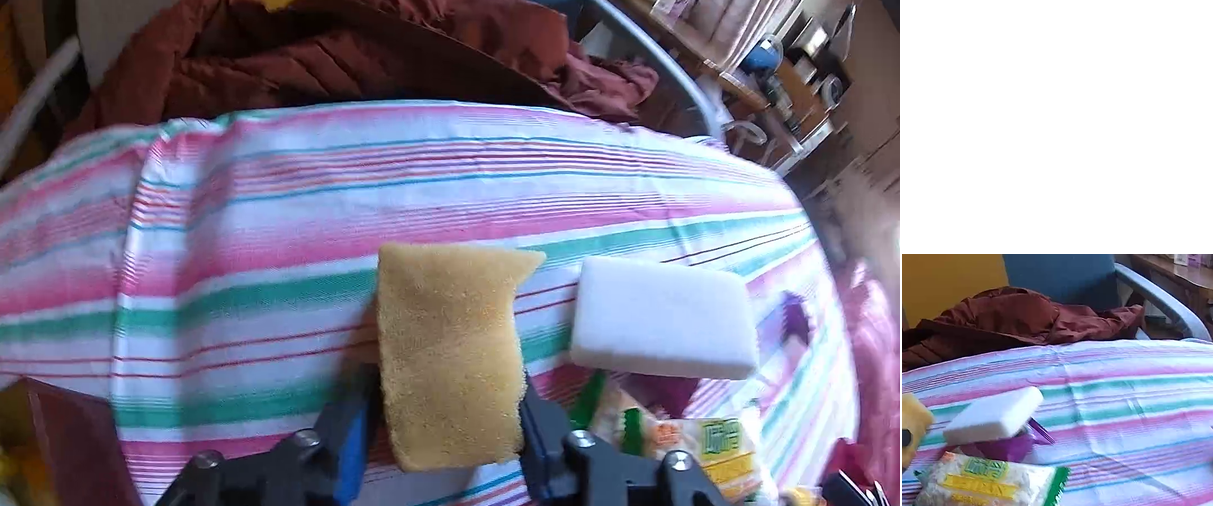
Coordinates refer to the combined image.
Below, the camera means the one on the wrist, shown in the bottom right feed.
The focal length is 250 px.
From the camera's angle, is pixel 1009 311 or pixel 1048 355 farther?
pixel 1009 311

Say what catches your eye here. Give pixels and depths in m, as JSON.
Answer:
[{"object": "noodle packet", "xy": [991, 488], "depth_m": 0.156}]

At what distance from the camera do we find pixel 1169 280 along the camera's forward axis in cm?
80.1

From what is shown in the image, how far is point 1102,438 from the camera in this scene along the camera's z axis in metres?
0.25

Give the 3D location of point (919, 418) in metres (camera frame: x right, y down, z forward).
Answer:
(-0.148, 0.036, 0.241)

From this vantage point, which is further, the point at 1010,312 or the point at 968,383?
the point at 1010,312

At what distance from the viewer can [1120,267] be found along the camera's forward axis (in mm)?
865

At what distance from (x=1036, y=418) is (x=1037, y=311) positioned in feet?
0.89

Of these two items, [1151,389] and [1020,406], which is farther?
[1151,389]

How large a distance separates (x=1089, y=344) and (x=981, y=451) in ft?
0.79

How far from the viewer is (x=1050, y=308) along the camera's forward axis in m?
0.49

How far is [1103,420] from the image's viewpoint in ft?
0.88

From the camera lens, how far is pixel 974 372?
13.45 inches

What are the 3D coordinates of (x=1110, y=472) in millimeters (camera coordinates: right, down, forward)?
(51, 81, 218)

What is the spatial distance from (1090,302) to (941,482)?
0.81 m

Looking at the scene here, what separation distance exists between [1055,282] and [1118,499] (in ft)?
2.49

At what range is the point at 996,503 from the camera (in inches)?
5.79

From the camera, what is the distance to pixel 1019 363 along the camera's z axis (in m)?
0.35
